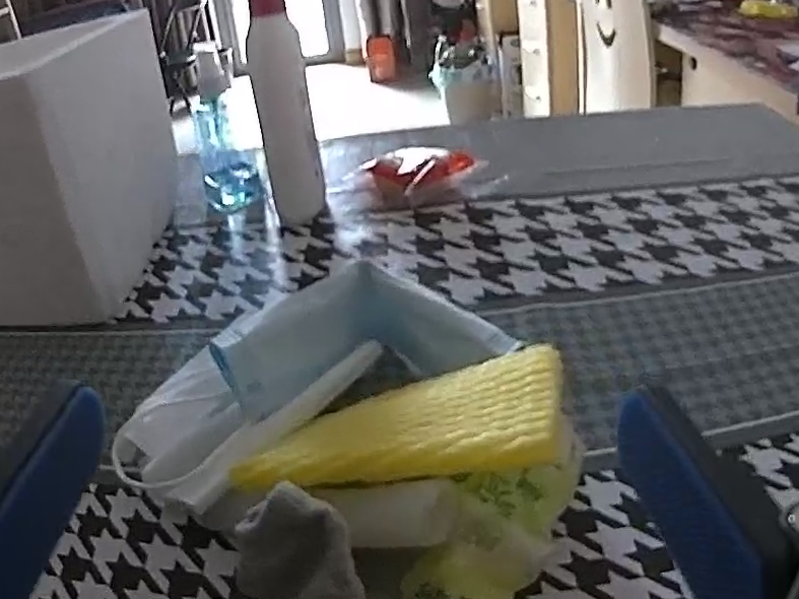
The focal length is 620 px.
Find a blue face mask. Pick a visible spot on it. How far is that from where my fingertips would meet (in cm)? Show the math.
Where the fingertips would meet: at (364, 383), depth ≈ 12.9 cm
Blue face mask: at (281, 351), depth ≈ 25.7 cm
Ahead = object depth − fingertip depth = 25.7 − 12.9 = 12.8 cm
Right of the fingertips ≈ -3.4 cm
Down from the fingertips ≈ 2.3 cm
Total distance = √(ahead² + right² + down²) = √(12.8² + (-3.4)² + 2.3²) = 13.4 cm
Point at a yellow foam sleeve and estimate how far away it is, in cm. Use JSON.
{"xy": [489, 415], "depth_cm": 18.2}
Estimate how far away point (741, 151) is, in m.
0.458
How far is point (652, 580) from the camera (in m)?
0.170
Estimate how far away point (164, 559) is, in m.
0.205
